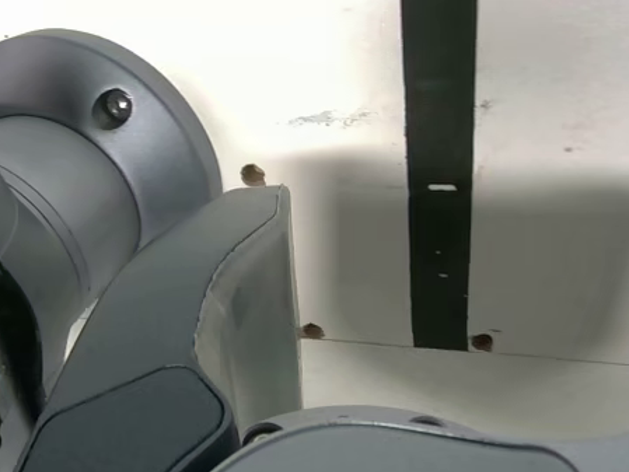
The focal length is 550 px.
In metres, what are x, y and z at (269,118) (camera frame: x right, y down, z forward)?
(-0.015, -0.038, 0.176)

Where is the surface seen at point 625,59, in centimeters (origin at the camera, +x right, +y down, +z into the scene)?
(8.1, -4.6, 14.6)

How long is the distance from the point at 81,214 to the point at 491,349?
0.150 meters

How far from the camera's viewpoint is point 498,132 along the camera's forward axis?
163 millimetres

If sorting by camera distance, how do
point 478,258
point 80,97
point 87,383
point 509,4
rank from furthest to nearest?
point 478,258 → point 80,97 → point 509,4 → point 87,383

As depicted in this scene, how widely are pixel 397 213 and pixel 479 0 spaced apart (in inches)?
2.69

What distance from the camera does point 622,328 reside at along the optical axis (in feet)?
0.619

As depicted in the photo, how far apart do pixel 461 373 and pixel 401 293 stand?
44mm

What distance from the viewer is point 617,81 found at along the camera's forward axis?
149 mm

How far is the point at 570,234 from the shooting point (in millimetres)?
175

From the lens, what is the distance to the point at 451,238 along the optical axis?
18.5 cm

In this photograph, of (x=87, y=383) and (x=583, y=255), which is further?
(x=583, y=255)

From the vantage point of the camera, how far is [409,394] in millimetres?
227

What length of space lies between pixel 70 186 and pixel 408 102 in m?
0.101

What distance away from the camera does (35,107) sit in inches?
6.50

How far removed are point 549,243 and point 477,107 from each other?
0.169 ft

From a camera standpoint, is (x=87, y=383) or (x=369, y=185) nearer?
(x=87, y=383)

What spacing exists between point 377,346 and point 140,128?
0.396 feet

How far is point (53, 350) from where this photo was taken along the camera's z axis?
0.140 m

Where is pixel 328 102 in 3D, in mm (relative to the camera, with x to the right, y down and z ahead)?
(4, -41, 169)

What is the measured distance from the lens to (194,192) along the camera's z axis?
0.601 ft

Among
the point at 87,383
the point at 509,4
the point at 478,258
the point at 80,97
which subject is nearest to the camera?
the point at 87,383

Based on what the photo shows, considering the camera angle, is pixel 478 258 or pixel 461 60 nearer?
pixel 461 60
